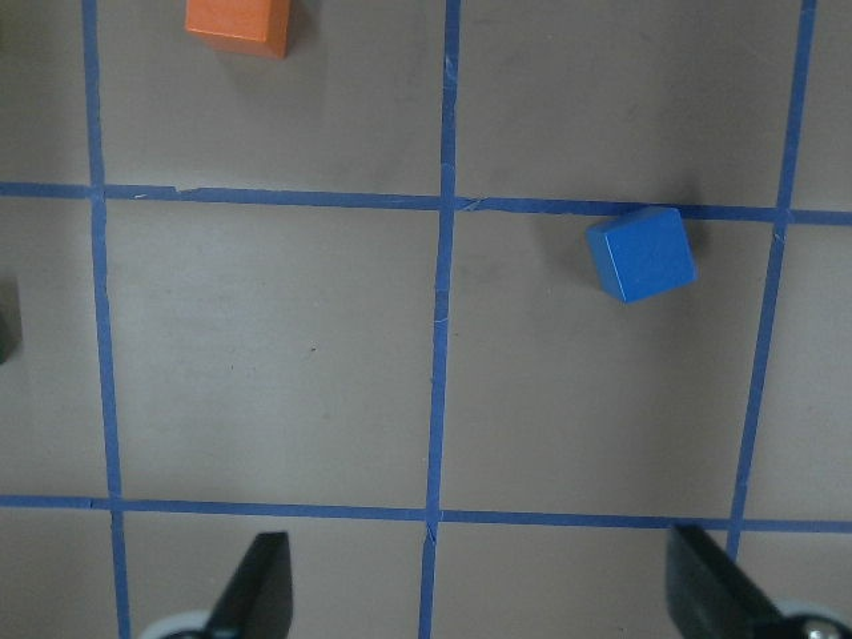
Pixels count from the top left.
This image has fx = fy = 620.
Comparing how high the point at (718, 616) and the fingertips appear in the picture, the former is lower.
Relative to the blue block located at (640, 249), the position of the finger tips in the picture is lower.
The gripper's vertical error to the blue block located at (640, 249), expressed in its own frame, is 76 mm up.
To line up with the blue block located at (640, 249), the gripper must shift right.
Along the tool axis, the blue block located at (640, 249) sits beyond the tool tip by 241 mm.
